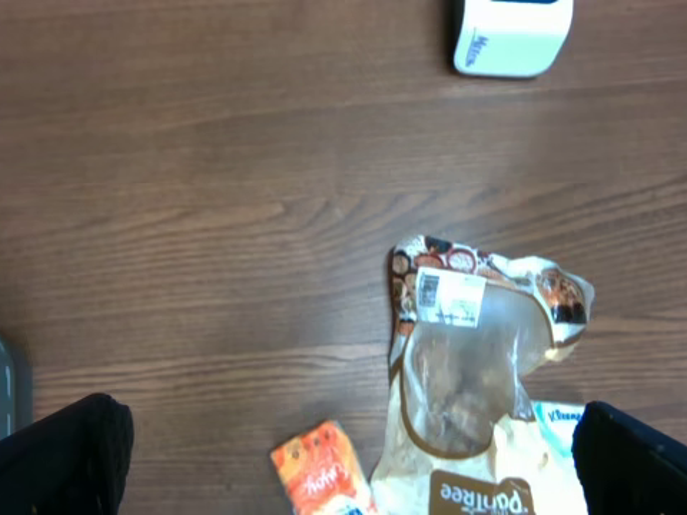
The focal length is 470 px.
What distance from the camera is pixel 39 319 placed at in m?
0.370

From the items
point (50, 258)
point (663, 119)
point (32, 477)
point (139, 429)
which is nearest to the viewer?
point (32, 477)

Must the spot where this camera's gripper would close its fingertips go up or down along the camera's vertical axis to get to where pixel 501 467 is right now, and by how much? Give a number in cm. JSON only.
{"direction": "down", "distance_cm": 10.1}

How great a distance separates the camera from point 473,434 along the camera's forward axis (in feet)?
1.161

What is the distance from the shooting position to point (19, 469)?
0.220ft

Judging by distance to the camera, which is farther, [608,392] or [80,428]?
[608,392]

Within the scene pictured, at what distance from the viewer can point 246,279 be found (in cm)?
38.0

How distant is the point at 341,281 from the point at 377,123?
14.7cm

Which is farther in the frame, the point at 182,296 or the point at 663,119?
the point at 663,119

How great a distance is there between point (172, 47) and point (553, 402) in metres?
0.454

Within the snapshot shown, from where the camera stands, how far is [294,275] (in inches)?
15.03

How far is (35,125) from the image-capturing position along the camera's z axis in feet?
1.351

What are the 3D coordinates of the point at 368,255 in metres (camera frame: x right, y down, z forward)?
(0.021, -0.002, 0.387)

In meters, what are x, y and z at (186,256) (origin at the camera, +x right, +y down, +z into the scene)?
(-0.129, -0.001, 0.384)

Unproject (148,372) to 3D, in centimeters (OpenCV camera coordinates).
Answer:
(-15.2, 9.0, 36.1)

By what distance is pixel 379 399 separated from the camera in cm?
35.9

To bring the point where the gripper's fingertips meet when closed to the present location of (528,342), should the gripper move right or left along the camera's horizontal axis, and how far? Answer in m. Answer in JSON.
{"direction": "right", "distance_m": 0.128}

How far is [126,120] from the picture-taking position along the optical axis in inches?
16.29

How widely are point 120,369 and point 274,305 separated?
0.128 metres

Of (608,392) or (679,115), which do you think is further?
(679,115)

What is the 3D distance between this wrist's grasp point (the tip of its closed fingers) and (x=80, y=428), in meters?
0.048

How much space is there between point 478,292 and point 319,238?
0.457ft

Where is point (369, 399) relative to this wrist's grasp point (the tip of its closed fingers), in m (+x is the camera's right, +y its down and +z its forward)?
(0.021, 0.076, 0.264)

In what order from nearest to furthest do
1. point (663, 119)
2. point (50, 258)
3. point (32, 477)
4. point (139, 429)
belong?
point (32, 477)
point (139, 429)
point (50, 258)
point (663, 119)

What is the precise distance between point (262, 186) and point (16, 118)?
23.2cm

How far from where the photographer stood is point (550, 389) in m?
0.363

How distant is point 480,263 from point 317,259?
13.1 centimetres
